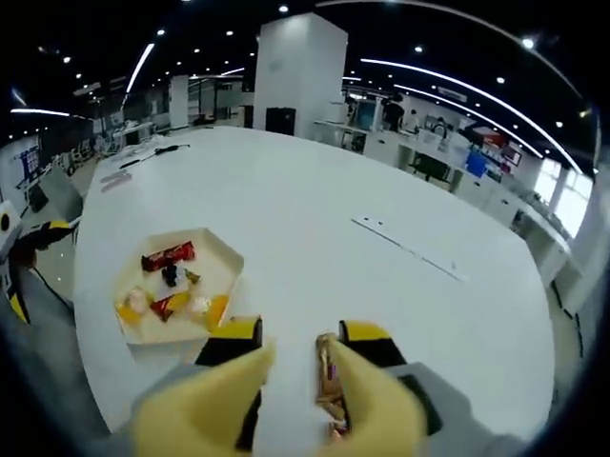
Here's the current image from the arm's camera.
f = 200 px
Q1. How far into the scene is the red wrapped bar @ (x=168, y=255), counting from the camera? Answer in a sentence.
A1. The camera is 26.7 centimeters from the red wrapped bar @ (x=168, y=255).

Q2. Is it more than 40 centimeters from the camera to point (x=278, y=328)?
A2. Nope.

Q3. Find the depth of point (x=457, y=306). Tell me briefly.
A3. Around 25.5 centimeters.

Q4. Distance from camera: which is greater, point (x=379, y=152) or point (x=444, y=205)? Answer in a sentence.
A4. Point (x=379, y=152) is the more distant one.

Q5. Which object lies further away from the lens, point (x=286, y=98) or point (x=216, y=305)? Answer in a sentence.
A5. Point (x=286, y=98) is further.

